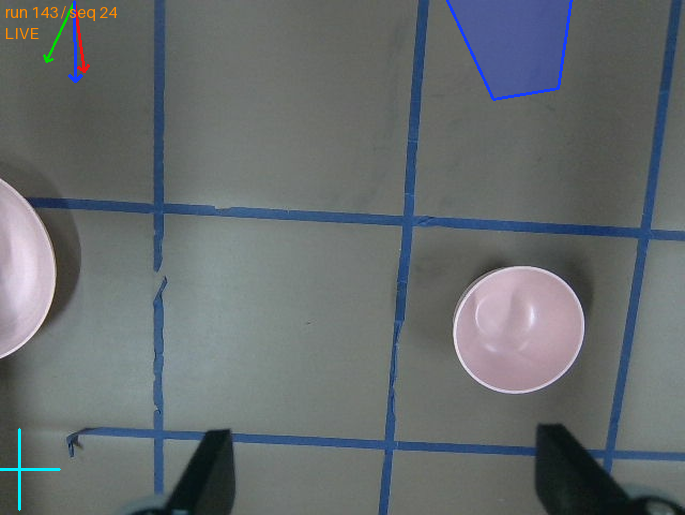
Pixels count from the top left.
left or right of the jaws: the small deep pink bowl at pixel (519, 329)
right
